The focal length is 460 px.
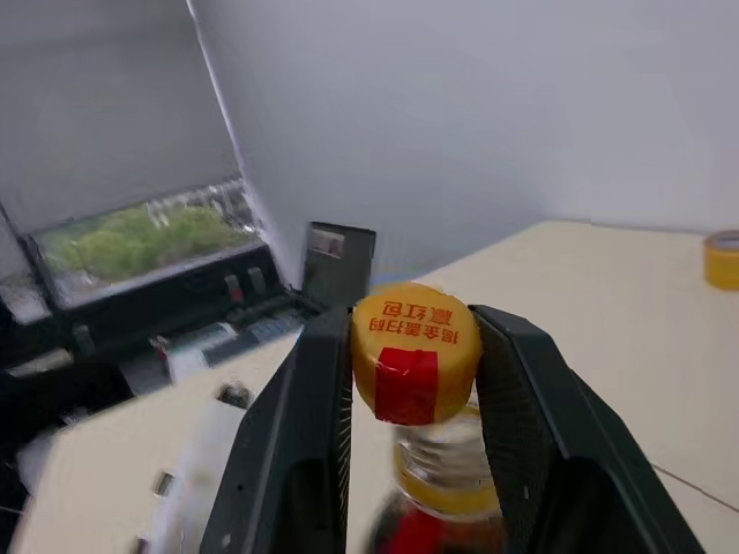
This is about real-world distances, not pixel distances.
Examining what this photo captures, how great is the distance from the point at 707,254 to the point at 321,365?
504 millimetres

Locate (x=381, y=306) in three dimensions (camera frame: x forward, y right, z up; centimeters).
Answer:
(9.2, 0.4, -0.6)

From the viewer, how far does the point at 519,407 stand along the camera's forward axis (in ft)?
0.225

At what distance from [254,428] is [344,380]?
1.6 centimetres

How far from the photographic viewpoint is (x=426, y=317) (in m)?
0.088

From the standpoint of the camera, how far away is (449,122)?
835 mm

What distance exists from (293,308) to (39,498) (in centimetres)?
59.4

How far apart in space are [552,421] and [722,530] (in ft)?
0.783

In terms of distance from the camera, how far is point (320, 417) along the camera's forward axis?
0.062 m

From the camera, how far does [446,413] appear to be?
84mm

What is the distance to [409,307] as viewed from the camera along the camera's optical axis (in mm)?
91

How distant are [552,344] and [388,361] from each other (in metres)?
0.028

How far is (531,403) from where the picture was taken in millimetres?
65

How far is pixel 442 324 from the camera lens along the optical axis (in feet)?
0.285

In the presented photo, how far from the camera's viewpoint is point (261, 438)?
0.062 meters

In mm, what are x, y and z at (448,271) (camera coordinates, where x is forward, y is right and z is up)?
(680, 129, 11)

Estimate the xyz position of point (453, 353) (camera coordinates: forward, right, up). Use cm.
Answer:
(8.1, 1.6, -1.3)
